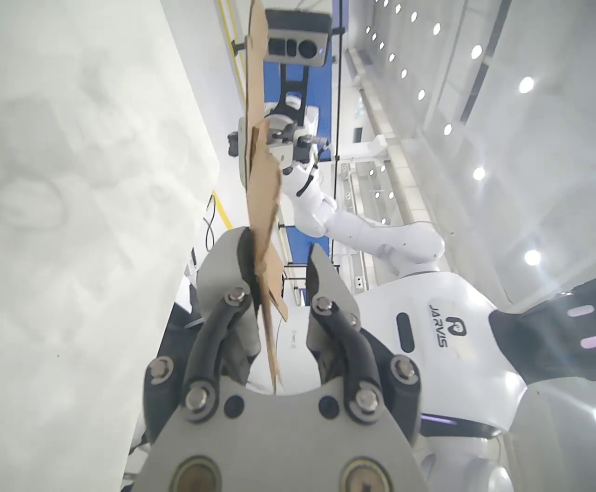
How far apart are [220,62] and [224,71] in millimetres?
99

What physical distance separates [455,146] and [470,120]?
0.526 m

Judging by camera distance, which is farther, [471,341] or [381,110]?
[381,110]

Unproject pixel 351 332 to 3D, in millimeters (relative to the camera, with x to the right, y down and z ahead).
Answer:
(24, 30, 79)

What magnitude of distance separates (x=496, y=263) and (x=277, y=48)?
5.159 metres

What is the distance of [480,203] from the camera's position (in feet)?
12.744

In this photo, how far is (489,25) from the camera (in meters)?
2.999

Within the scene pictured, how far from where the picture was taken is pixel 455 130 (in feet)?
13.670

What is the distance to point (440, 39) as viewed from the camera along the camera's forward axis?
3.945m

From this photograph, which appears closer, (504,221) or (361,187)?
(504,221)

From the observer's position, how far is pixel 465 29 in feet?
11.261

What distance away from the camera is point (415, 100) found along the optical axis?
4994 millimetres

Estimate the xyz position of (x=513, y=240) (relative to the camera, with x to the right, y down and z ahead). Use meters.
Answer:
(3.689, -0.162, 3.372)

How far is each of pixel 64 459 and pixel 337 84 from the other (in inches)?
137.89

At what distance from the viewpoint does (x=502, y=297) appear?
3.638 metres

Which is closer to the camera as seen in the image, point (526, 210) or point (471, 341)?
point (471, 341)

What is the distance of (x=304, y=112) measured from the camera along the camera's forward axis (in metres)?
0.282
